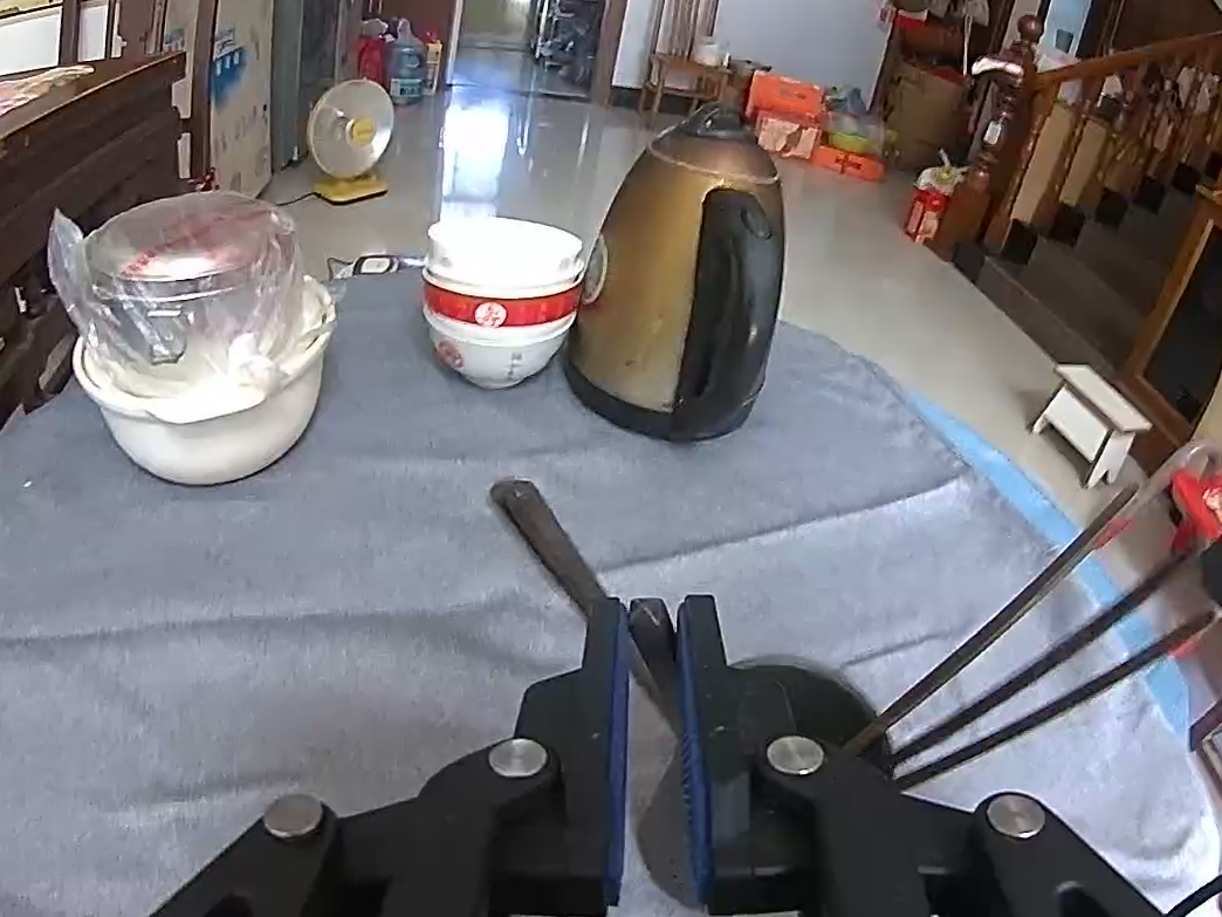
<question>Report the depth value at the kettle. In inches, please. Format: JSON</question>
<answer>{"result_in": 19}</answer>
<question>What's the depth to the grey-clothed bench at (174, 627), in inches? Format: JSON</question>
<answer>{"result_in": 13}</answer>
